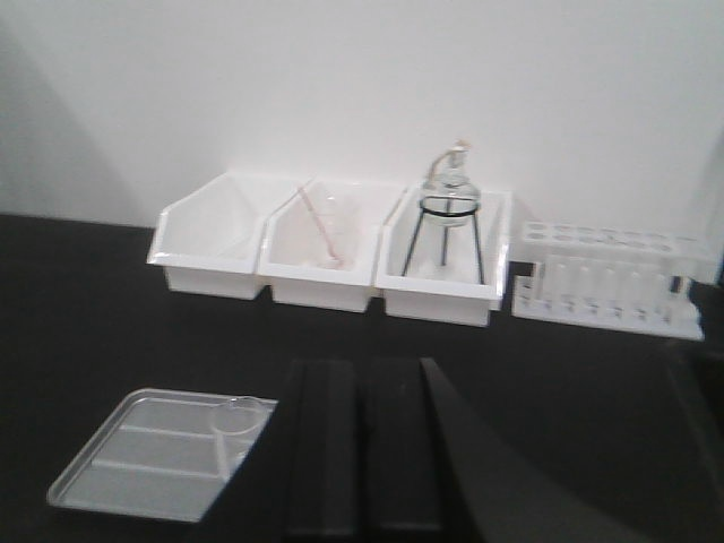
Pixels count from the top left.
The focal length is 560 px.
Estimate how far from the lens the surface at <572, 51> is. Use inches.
~28.6 inches
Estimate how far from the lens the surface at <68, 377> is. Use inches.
~24.2 inches
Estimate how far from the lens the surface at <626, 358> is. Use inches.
~25.1 inches
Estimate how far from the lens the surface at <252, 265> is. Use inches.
~28.4 inches
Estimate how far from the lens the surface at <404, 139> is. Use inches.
~32.8 inches
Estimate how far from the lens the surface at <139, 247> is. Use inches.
~36.8 inches
